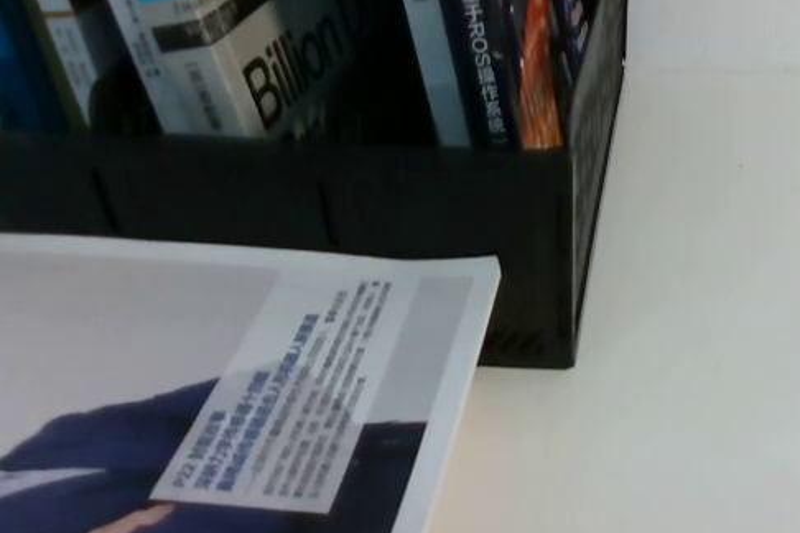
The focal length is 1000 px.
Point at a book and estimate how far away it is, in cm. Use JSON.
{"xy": [89, 45], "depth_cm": 33.9}
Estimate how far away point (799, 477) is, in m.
0.333
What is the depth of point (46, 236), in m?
0.366
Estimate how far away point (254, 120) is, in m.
0.349
